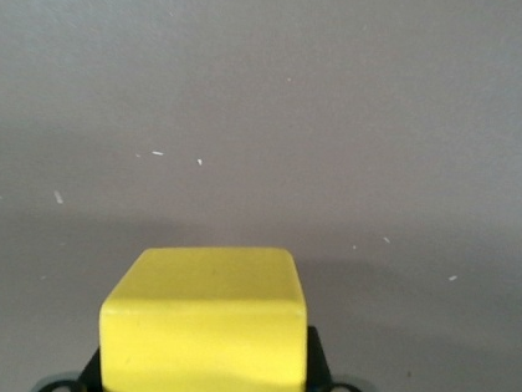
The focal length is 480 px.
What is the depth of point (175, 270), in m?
0.14
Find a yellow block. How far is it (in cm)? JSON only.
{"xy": [203, 325], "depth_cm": 11.7}
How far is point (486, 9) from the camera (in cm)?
20.7
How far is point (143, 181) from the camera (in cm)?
22.7
